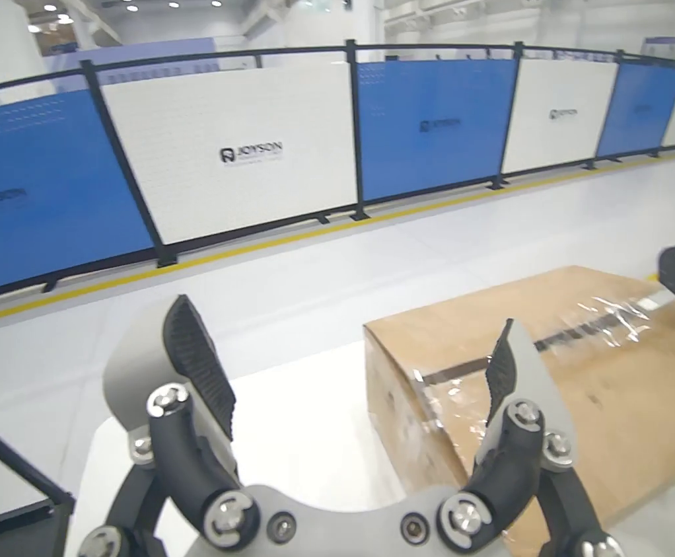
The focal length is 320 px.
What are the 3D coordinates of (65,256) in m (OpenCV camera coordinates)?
(-1.736, -0.142, 2.004)

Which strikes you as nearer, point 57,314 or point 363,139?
point 57,314

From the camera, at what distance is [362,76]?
87.96 inches

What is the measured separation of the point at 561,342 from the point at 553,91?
3548mm

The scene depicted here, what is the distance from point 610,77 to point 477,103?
1662 mm

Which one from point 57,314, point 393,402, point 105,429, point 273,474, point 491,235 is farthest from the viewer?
point 491,235

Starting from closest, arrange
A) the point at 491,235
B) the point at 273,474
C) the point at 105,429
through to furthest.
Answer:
the point at 273,474
the point at 105,429
the point at 491,235

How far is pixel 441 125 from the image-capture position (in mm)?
2616

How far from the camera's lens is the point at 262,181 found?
7.570 ft

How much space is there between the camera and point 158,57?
5.912 ft

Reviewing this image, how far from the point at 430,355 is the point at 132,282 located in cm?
226.1

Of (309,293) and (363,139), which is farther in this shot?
(363,139)

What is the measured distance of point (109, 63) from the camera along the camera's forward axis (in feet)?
5.60

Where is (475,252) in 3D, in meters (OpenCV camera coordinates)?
(0.912, -0.175, 2.076)

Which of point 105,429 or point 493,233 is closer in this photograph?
point 105,429

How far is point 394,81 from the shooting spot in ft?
7.63

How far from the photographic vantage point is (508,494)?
0.06 meters

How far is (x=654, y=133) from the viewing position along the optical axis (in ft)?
11.55

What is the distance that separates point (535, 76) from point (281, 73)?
7.234 feet

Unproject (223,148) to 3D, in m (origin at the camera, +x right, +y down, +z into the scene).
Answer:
(-0.733, -0.837, 2.104)

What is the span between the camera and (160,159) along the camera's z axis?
1984mm

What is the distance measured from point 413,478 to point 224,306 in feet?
5.35

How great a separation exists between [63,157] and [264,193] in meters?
1.16
